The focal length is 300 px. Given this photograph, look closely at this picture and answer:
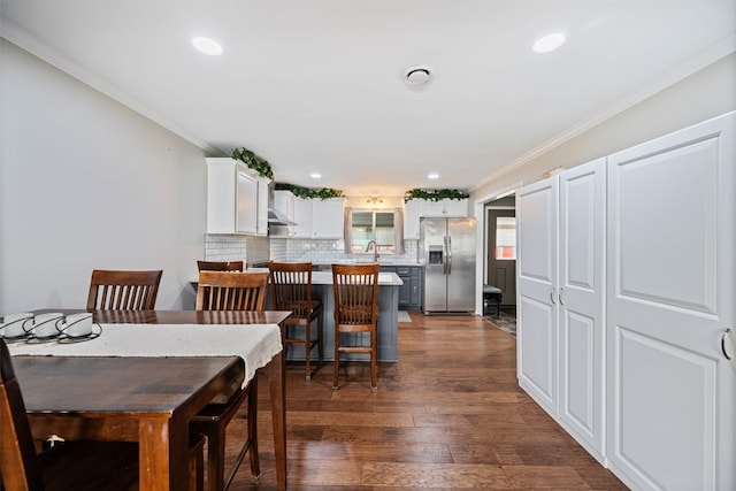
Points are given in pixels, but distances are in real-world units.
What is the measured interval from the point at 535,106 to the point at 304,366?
10.5ft

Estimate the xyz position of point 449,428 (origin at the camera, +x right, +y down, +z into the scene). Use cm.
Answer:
(56, 127, 207)

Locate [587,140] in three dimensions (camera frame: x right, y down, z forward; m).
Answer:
(1.92, -0.92, 2.60)

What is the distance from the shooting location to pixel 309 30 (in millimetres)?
1493

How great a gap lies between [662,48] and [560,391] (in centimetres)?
213

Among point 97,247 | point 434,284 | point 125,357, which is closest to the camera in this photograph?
point 125,357

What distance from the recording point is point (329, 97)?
2.18 meters

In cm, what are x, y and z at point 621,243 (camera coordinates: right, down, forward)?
(133, -1, 156)

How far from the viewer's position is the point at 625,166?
154 centimetres

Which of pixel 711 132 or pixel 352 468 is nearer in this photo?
pixel 711 132

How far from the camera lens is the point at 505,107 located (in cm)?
232

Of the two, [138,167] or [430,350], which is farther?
[430,350]

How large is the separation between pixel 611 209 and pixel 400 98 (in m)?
1.51

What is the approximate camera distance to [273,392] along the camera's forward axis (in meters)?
1.48

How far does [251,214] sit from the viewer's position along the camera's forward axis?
147 inches

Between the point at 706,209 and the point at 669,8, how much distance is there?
93cm

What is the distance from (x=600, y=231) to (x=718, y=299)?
626 millimetres

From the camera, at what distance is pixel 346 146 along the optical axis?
3.30 m

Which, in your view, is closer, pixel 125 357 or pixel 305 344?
pixel 125 357

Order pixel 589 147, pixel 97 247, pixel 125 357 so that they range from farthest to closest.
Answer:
pixel 589 147 > pixel 97 247 > pixel 125 357

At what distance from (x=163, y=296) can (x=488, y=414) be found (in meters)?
2.95

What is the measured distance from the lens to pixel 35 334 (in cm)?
116

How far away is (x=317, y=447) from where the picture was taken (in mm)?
1851
